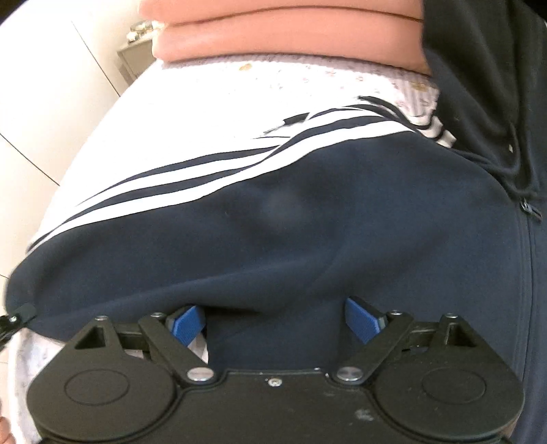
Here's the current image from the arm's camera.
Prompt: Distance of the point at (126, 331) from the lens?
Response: Roughly 7.5 centimetres from the viewpoint.

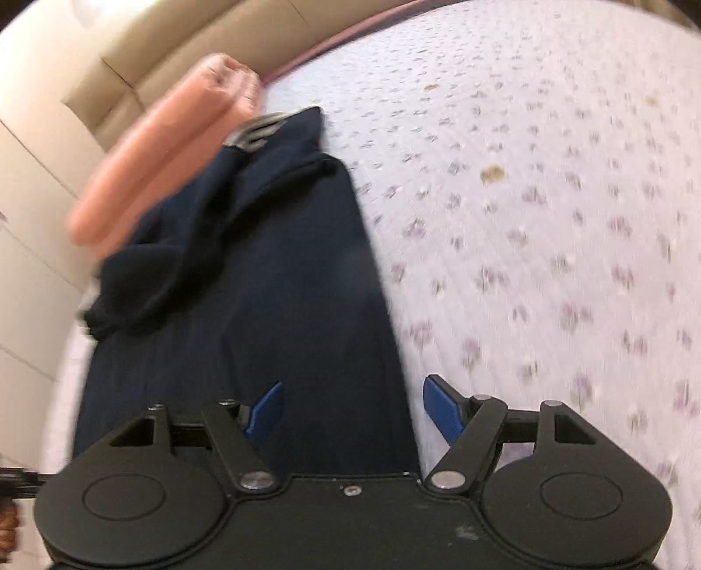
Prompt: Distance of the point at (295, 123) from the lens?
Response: Roughly 39.1 centimetres from the viewpoint.

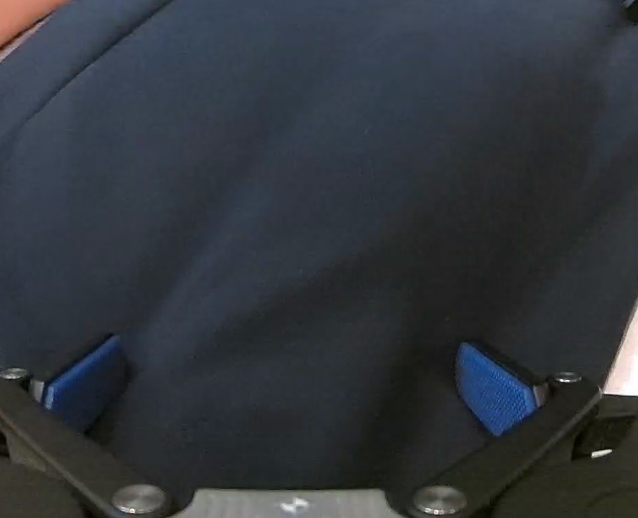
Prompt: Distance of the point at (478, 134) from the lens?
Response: Roughly 16.4 centimetres from the viewpoint.

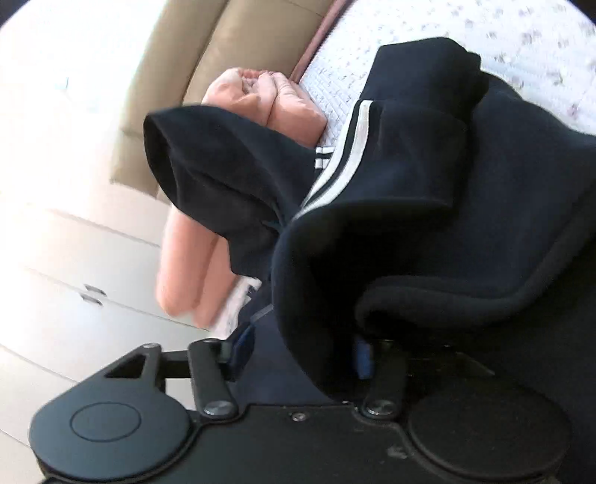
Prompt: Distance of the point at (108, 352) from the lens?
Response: Roughly 107.5 centimetres from the viewpoint.

